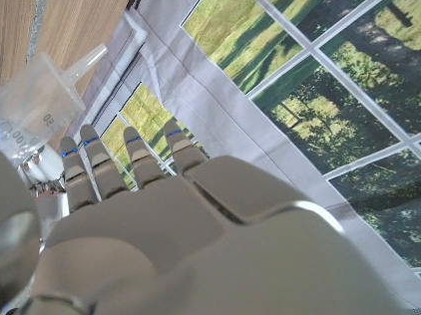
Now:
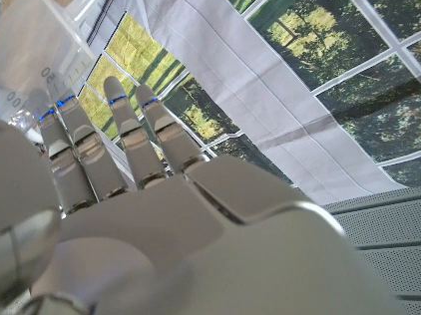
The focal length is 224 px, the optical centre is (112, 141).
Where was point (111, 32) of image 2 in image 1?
[126, 97]
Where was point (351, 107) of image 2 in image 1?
[370, 197]
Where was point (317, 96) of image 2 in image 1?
[330, 181]
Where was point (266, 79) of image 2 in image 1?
[275, 157]
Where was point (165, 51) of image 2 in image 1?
[174, 119]
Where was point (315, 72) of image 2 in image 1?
[325, 156]
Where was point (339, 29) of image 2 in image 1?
[344, 118]
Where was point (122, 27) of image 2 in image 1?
[136, 94]
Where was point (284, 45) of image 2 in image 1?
[290, 126]
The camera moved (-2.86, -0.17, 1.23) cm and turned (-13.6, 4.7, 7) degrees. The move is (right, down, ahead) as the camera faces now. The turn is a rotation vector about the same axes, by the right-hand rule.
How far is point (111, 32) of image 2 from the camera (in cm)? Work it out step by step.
In image 1: (126, 97)
Lens distortion: small, but non-square pixels can throw off triangulation
Depth ≈ 55.8 cm
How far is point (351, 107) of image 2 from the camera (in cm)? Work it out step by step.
In image 1: (370, 197)
Lens distortion: small, but non-square pixels can throw off triangulation
Depth ≈ 41.5 cm
